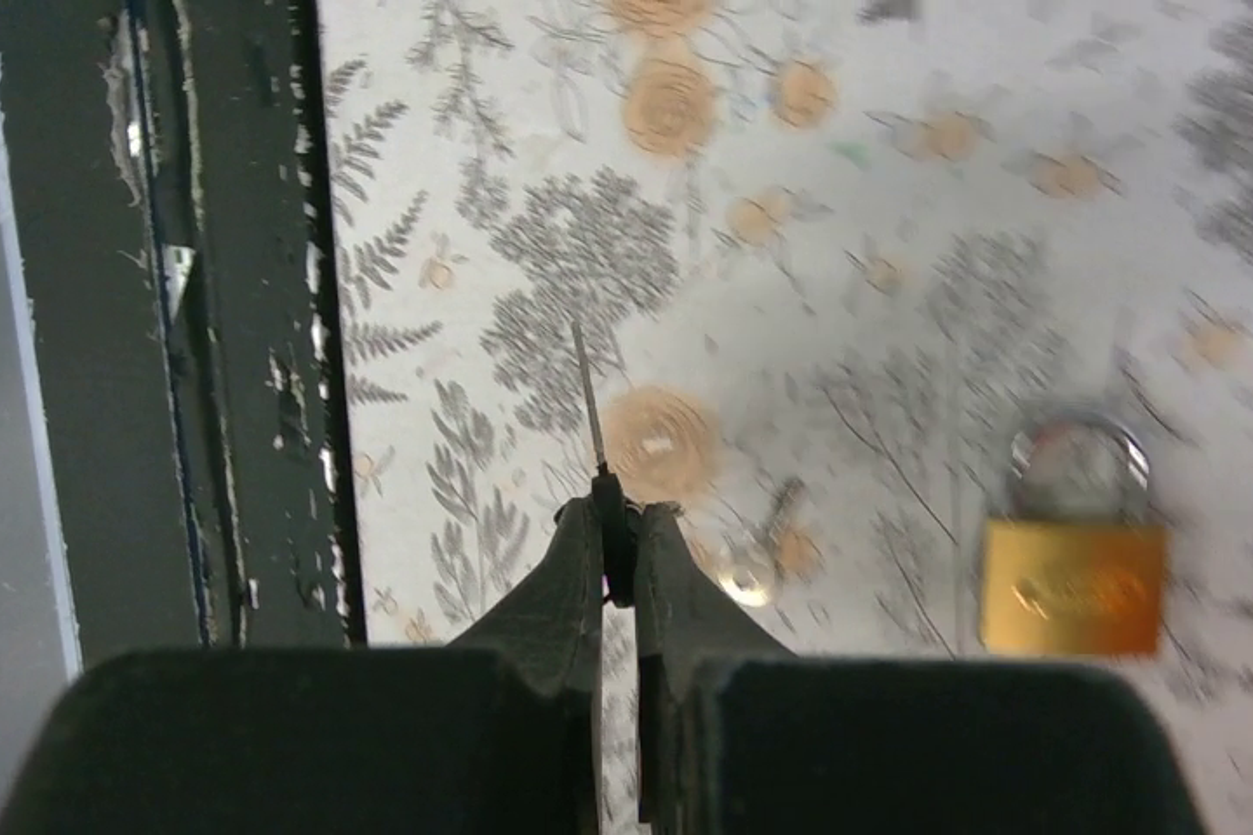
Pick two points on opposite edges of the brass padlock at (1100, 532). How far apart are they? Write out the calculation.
True size ≈ 4.7 cm
Edges: (985, 532), (1165, 532)
Apparent size = 1165 − 985 = 180 px
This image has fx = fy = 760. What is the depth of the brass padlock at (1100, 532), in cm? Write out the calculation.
Depth = focal length × true size / apparent size = 760 × 4.7 / 180 = 19.8 cm
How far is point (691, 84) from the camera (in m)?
0.226
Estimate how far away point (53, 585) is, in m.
0.298
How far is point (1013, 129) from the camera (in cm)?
21.1
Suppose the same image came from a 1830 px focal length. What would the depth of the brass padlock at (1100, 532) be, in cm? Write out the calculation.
Depth = focal length × true size / apparent size = 1830 × 4.7 / 180 = 47.8 cm
